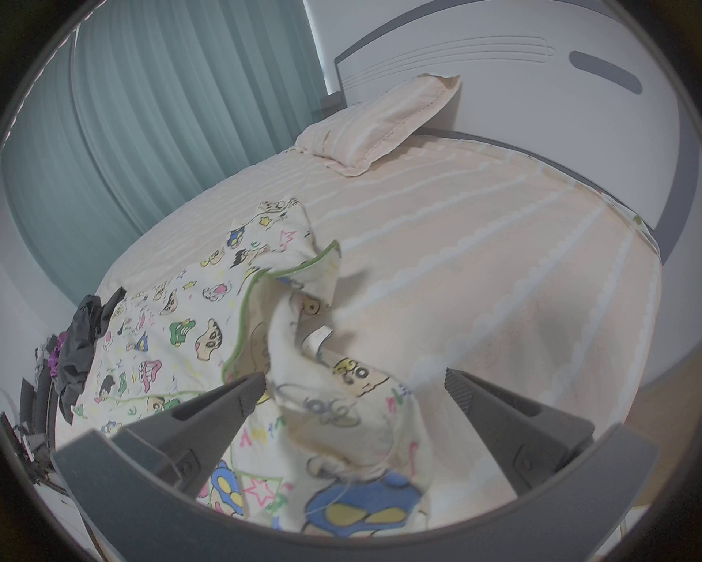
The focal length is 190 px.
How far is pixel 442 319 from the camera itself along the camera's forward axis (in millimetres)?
140

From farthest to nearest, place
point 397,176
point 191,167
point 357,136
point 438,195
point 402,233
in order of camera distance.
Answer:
1. point 191,167
2. point 357,136
3. point 397,176
4. point 438,195
5. point 402,233

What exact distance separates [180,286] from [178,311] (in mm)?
54

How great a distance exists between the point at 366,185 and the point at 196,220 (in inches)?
21.87

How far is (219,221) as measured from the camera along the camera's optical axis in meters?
0.402

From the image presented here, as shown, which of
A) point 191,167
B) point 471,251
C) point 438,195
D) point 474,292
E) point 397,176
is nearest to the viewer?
point 474,292

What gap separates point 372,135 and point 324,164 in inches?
6.14

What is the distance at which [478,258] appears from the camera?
17.0 centimetres

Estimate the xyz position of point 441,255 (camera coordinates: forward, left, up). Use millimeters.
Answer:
(183, -94, 27)

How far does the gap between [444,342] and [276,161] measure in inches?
36.43

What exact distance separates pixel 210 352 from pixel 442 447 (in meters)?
0.202

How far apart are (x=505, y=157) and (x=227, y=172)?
1.584m

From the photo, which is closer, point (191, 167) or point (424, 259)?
point (424, 259)

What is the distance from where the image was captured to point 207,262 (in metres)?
0.255

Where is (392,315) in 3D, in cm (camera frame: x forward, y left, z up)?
(15.3, -3.4, -2.8)

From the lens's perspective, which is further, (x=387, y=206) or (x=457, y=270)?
(x=387, y=206)

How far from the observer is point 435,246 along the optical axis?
0.631 ft

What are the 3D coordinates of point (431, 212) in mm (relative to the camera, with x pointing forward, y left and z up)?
(233, -109, 92)

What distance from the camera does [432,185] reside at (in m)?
0.285

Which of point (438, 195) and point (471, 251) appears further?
point (438, 195)

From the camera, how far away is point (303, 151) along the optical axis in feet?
2.158

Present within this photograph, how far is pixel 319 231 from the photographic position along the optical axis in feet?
0.833

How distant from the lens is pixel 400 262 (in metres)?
0.188
